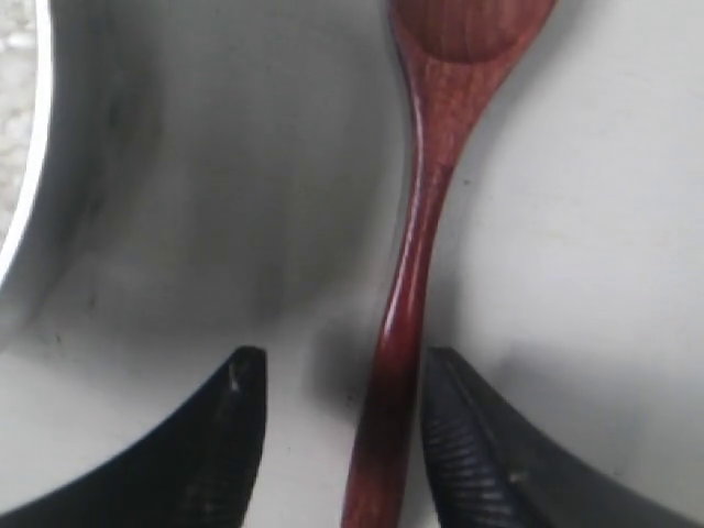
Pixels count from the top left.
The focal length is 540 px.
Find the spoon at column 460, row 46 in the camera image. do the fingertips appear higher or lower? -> Lower.
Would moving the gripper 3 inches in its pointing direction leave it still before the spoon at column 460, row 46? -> No.
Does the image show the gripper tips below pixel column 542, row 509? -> No.
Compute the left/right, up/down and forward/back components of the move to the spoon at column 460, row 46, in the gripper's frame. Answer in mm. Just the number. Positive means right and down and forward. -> 26, -70, 28
